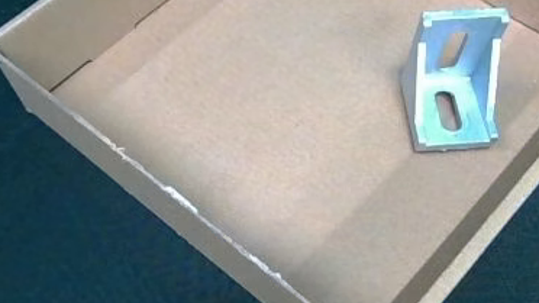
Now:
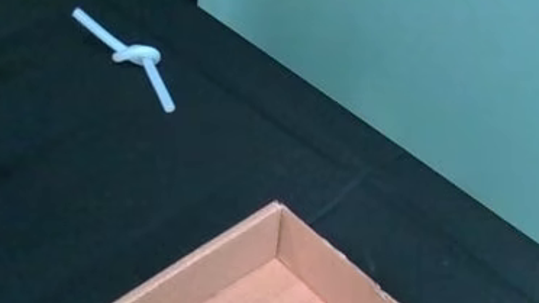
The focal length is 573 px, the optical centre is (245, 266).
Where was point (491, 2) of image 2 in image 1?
out of view
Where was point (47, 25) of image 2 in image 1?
out of view
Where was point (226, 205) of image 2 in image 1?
out of view
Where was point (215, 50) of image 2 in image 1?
out of view
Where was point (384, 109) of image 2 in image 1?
out of view
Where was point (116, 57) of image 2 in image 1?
out of view
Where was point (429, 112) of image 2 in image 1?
out of view
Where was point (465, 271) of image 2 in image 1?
out of view
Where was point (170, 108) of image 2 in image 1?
out of view
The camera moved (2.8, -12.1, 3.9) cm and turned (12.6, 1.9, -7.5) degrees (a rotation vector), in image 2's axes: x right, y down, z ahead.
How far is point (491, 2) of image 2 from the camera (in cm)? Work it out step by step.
Match in image 1: out of view, so can't triangulate
Estimated depth ≈ 57.8 cm
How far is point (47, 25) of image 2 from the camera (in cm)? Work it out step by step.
Match in image 1: out of view, so can't triangulate
Estimated depth ≈ 43.4 cm
